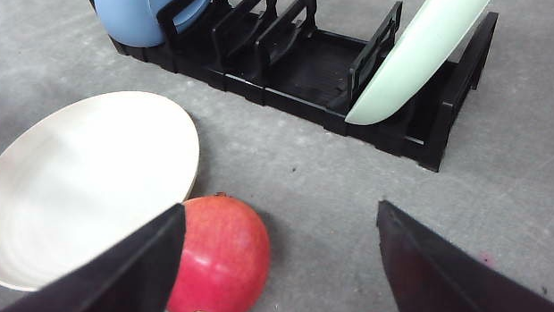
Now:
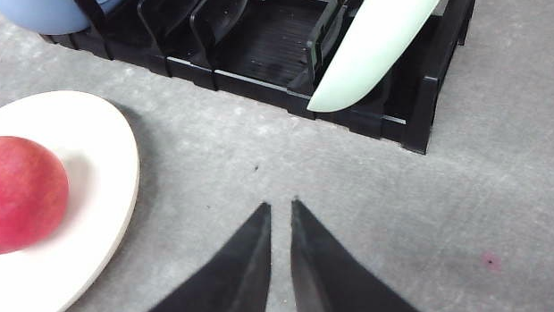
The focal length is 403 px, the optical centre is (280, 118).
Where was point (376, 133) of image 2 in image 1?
[397, 152]
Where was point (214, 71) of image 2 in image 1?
[264, 88]
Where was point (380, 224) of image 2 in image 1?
hidden
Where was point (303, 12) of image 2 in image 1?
[342, 50]
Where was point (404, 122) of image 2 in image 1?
[422, 142]
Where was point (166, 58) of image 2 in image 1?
[225, 75]
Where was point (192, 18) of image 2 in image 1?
[257, 43]
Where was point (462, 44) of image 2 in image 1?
[474, 88]
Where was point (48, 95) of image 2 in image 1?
[124, 94]
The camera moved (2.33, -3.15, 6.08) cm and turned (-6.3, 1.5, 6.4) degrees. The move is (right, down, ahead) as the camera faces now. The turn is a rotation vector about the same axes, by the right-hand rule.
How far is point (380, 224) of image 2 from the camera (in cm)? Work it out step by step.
Same point in image 1: hidden, so can't triangulate
Estimated depth ≈ 25.6 cm
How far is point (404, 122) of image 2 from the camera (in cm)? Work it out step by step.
Same point in image 1: (422, 142)
Lens distortion: small
Without the rotation = (422, 142) rotated by (6.3, -1.5, -6.4) degrees = (410, 82)
Disparity in y = 82 − 122 = -40 px
Pixels from centre = 82 − 118 = -36 px
Depth = (focal length × move down − pixels from centre × move ahead) ÷ disparity = (403 × (-3.15) − (-36) × 6.08) ÷ (-40) = (-1269.45 − (-218.88)) ÷ (-40) = -1050.57 ÷ (-40) = 26.3 cm
